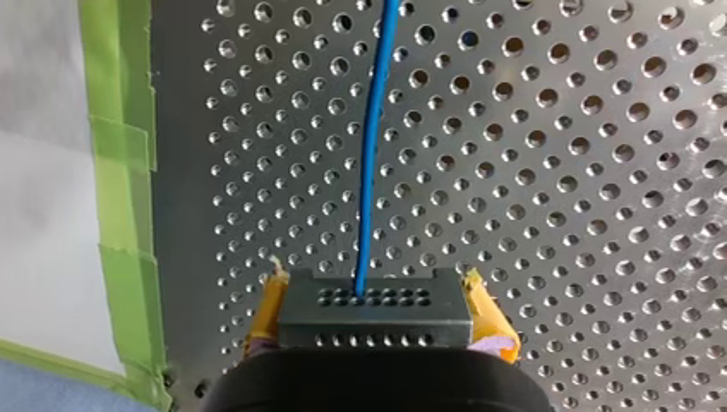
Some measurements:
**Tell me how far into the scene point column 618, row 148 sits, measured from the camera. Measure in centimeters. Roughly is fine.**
Point column 618, row 148 sits about 25 centimetres away.

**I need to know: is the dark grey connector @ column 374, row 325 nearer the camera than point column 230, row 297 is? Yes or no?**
Yes

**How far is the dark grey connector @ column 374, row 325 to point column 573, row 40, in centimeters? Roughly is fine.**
Approximately 18 centimetres.

